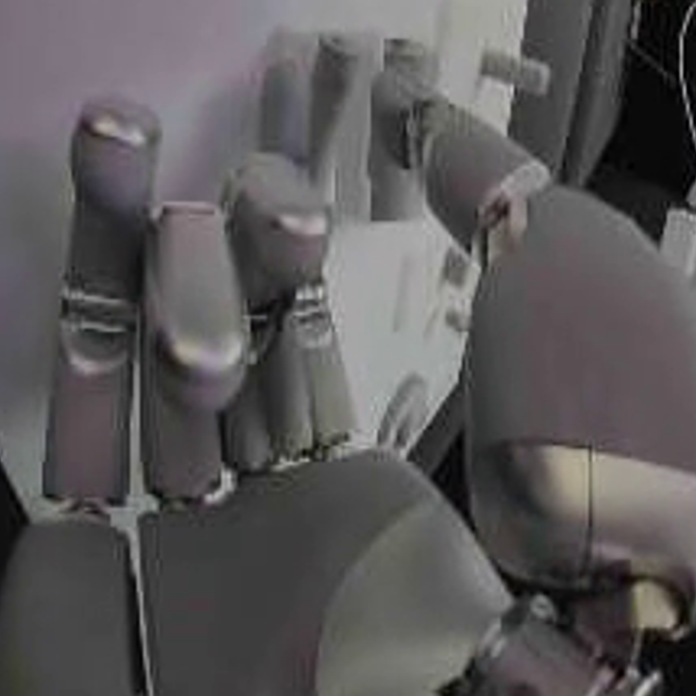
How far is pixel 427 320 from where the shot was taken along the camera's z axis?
1.115 ft

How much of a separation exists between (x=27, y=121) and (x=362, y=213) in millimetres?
153

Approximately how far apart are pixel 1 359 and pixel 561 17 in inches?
21.20

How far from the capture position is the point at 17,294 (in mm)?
100

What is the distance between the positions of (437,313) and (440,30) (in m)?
0.19

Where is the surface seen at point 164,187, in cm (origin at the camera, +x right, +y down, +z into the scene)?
(-5.6, -3.7, 12.2)

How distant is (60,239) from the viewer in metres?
0.10

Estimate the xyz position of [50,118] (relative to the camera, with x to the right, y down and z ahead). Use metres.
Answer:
(-0.076, -0.041, 0.088)

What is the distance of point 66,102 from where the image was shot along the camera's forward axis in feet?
0.29

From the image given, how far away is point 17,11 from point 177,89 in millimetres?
49

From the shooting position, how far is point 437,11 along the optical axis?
0.629 feet

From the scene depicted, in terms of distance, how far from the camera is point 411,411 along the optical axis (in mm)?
347

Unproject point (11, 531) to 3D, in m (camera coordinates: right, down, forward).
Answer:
(-0.115, 0.059, 0.127)

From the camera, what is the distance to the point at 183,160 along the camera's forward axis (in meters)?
0.12

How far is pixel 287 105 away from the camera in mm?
146

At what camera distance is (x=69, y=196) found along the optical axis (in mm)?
102

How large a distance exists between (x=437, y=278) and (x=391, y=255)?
0.08 meters
